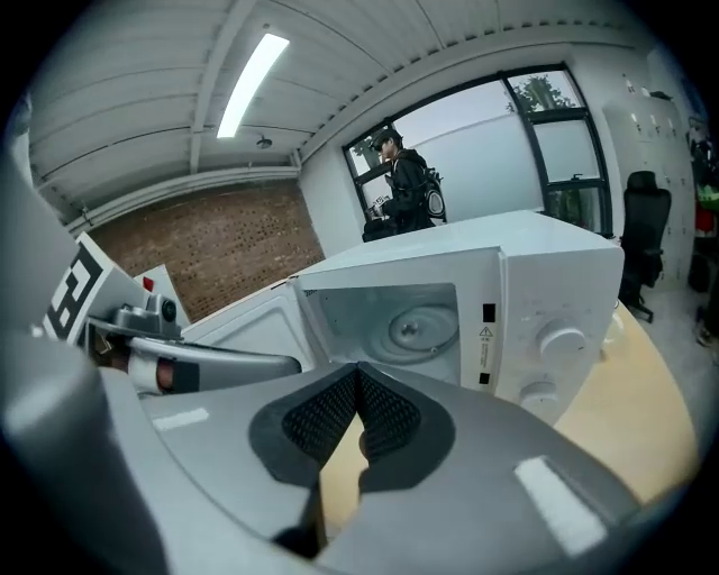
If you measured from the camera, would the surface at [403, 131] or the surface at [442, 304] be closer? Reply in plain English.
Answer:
The nearer one is the surface at [442, 304].
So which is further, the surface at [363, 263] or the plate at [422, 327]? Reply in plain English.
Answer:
That's the plate at [422, 327].
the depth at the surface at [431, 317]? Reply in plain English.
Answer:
Around 397 millimeters.
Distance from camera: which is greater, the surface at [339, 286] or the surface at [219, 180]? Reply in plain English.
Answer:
The farther one is the surface at [219, 180].
